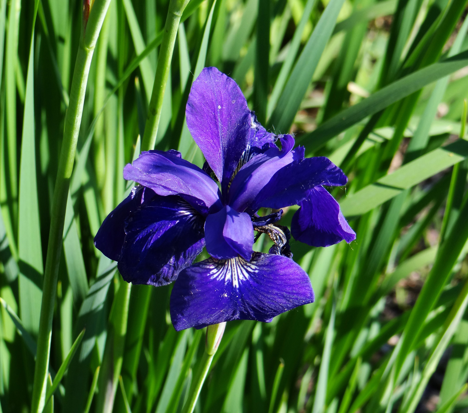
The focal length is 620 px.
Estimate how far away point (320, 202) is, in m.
0.22
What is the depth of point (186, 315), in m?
0.20
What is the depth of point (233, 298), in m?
0.20
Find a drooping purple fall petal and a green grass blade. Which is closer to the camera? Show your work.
Drooping purple fall petal: pixel (238, 290), depth ~ 20.4 cm
Green grass blade: pixel (30, 217), depth ~ 26.9 cm
Depths: 20.4 < 26.9
Answer: drooping purple fall petal
